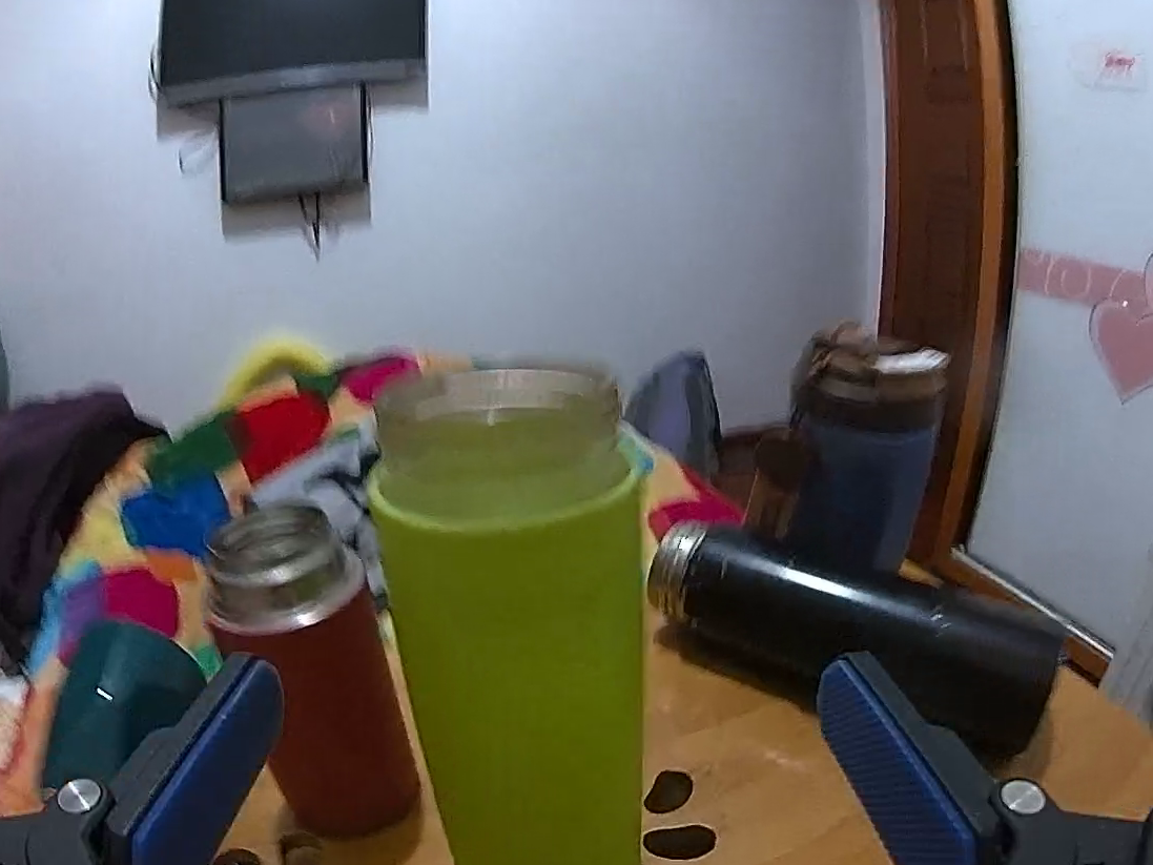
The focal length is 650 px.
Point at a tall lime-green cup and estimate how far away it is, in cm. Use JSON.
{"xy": [501, 486], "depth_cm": 12.1}
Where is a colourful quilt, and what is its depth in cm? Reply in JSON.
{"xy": [134, 552], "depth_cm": 63.3}
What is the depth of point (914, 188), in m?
1.997
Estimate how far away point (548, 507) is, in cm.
12.1
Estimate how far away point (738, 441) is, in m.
2.390
